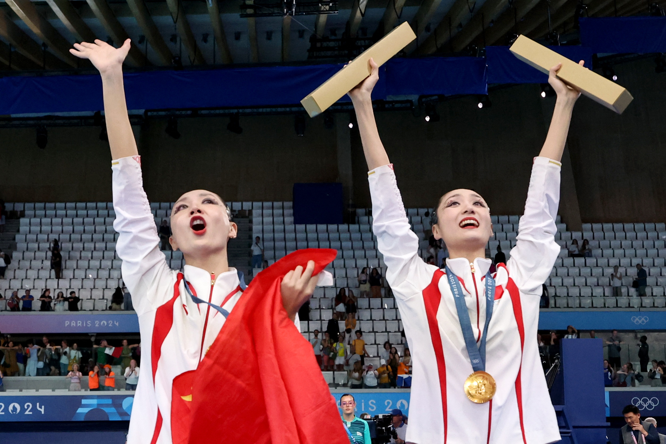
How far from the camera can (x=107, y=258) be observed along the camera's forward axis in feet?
60.3

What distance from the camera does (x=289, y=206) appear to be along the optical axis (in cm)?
2192

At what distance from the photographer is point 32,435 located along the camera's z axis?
11266 mm

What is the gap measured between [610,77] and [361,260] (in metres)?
7.96

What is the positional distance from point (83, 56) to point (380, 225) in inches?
56.5

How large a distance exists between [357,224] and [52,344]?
9.24 meters

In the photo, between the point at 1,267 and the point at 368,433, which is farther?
the point at 1,267

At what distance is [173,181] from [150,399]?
835 inches

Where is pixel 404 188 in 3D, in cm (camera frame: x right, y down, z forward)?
(246, -117, 2330)

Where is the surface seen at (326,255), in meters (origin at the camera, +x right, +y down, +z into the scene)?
(-0.02, 0.13, 2.57)

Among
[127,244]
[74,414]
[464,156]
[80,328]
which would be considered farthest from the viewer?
[464,156]

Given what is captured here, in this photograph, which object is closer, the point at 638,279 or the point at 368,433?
the point at 368,433

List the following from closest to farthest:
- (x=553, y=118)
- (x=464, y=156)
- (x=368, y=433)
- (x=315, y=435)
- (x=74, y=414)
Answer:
(x=315, y=435) → (x=553, y=118) → (x=368, y=433) → (x=74, y=414) → (x=464, y=156)

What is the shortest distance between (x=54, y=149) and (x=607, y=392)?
63.4 ft

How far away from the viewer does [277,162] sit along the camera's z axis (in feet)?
77.2

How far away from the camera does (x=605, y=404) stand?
824cm

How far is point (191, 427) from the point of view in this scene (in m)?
2.29

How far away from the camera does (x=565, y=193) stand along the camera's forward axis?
21750 millimetres

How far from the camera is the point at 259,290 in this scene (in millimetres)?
2531

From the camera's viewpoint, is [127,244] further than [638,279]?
No

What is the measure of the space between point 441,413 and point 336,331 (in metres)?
12.6

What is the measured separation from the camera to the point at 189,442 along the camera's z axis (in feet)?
7.49

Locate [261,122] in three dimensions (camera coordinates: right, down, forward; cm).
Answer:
(-252, -349, 2381)
